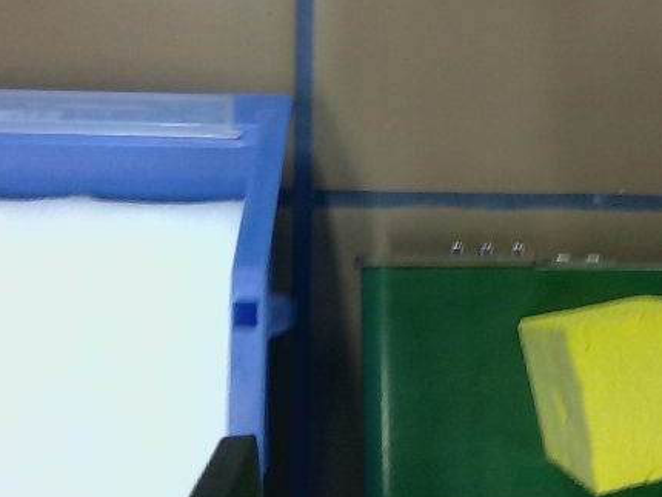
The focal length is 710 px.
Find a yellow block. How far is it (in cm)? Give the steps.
Position in the image: (628, 391)
Edge pixels: (610, 302), (650, 483)
Size in pixels = sqrt((650 - 610)^2 + (483 - 302)^2) = 185 px
Physical size: about 7.5 cm
Distance = focal length * physical size / size in pixels = 710 * 7.5 / 185 = 28.8 cm
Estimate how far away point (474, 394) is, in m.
0.316
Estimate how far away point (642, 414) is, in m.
0.286
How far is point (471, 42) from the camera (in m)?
0.414
